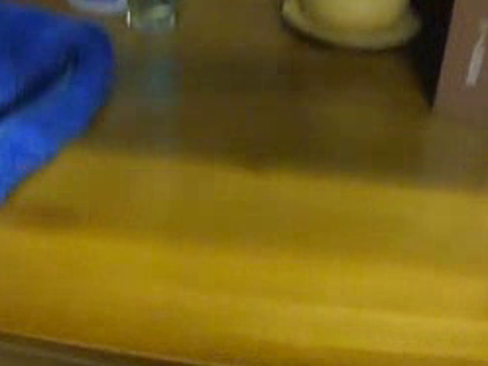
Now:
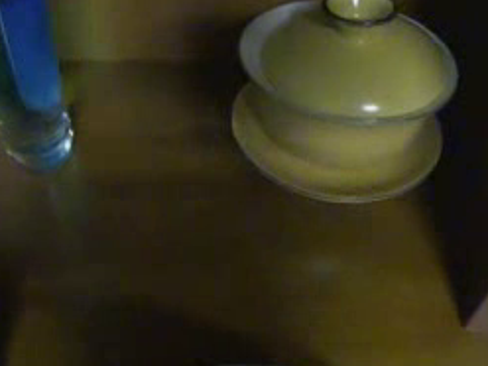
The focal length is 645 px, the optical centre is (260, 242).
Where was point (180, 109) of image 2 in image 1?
[249, 18]
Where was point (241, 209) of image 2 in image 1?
[284, 56]
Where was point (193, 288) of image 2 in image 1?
[248, 81]
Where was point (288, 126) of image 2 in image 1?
out of view
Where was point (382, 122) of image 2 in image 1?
out of view
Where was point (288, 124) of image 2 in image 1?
out of view
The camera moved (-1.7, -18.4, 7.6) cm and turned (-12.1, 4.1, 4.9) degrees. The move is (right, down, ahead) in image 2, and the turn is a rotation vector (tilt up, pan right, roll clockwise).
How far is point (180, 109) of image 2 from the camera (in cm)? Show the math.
Same point in image 1: (249, 18)
Lens distortion: too large to triangulate
Depth ≈ 28.7 cm
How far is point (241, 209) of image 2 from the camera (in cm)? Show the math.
Same point in image 1: (284, 56)
Lens distortion: too large to triangulate
Depth ≈ 25.3 cm
